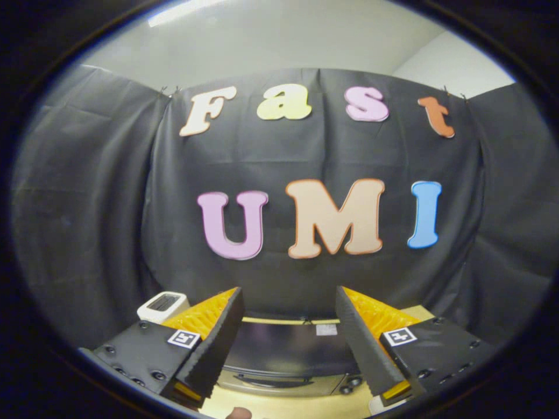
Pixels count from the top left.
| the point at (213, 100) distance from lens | 778 millimeters |
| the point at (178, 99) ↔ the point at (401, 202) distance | 1293 millimeters |
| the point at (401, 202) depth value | 623 millimeters |
